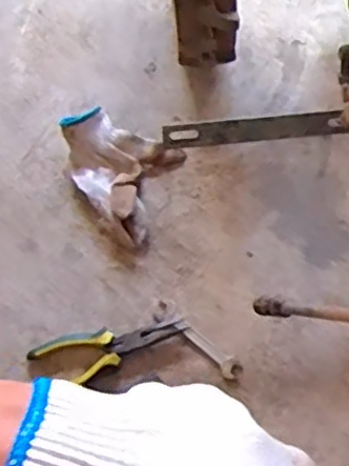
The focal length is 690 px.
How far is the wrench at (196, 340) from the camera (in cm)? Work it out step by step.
Opposite edges: (154, 305), (239, 375)
Physical span parallel to the image plane ≈ 14.0 cm
Span in the image = √((239 - 154)² + (375 - 305)²) = 110 px
Depth = focal length × physical span / span in the image = 690 × 14.0 / 110 = 87.8 cm
